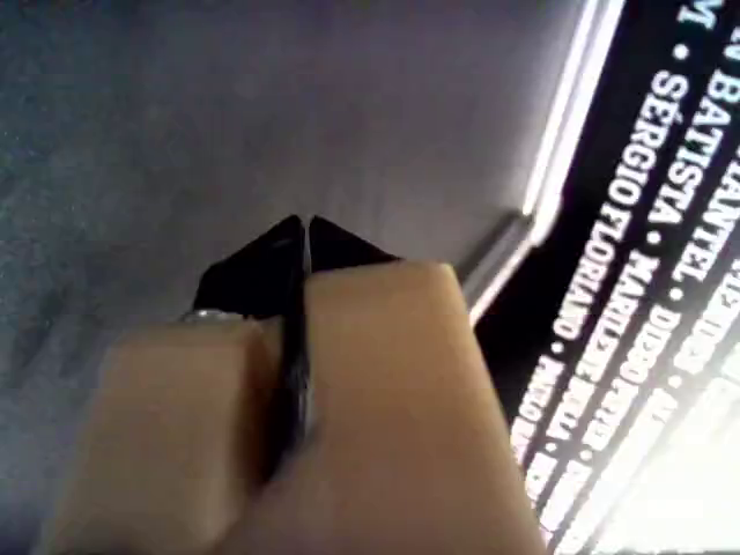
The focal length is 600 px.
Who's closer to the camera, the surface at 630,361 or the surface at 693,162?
the surface at 693,162
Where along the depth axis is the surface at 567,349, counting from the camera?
approx. 76.4 cm
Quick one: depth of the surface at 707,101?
approx. 52.4 cm
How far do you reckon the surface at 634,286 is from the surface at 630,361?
approx. 10.7 cm
